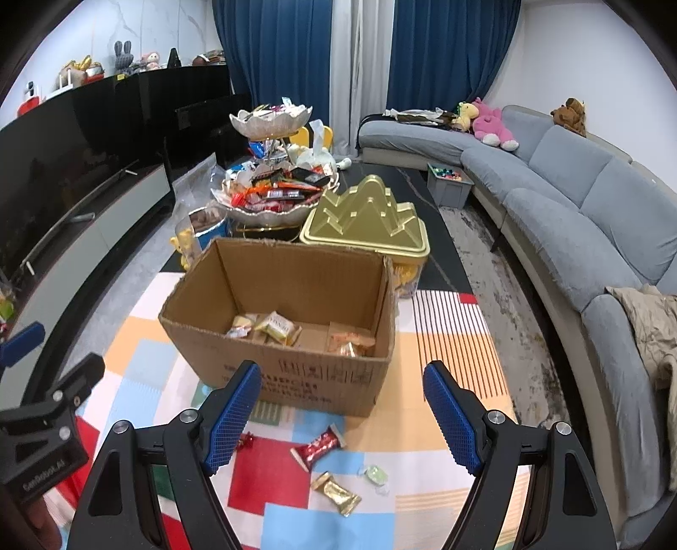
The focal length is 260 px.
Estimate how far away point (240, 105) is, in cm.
184.1
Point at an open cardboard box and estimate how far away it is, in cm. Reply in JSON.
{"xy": [295, 372], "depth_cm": 22.8}
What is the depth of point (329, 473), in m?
0.25
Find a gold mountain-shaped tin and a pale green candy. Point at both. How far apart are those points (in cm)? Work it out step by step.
Gold mountain-shaped tin: pixel (368, 220), depth ≈ 37.9 cm
Pale green candy: pixel (376, 476), depth ≈ 24.6 cm
Gap in the image plane ≈ 32.0 cm
Depth gap = 37.9 − 24.6 = 13.3 cm
Distance = √(gap in the image plane² + depth gap²) = √(32.0² + 13.3²) = 34.7 cm
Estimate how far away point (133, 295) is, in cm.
98.5
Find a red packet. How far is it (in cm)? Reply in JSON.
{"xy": [317, 447], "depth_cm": 26.3}
